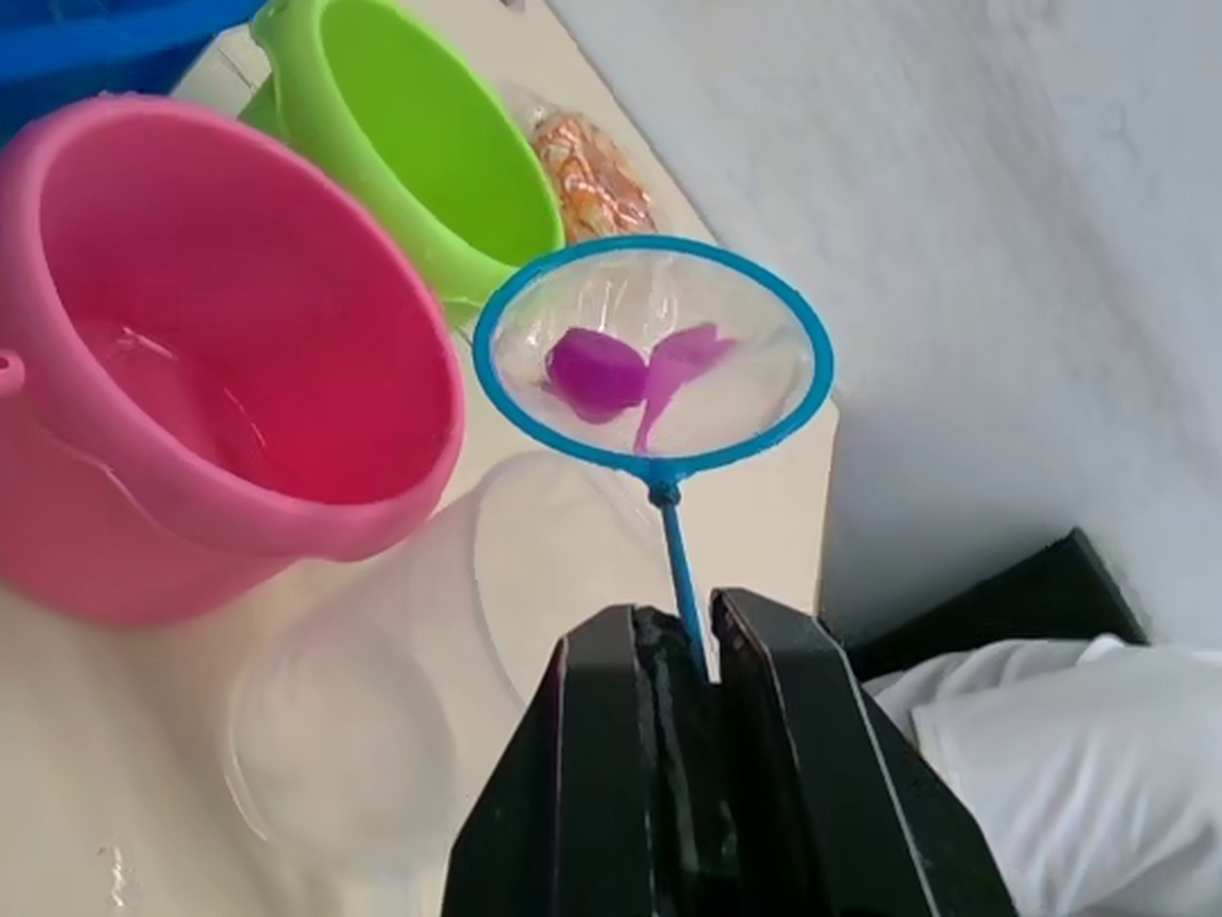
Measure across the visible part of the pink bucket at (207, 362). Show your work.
Real span ≈ 12.5 cm
Edges: (165, 619), (246, 130)
Span in pixels = √((246 − 165)² + (619 − 130)²) = 496 px
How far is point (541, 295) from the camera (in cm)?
19.4
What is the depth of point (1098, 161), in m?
0.707
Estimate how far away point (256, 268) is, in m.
0.242
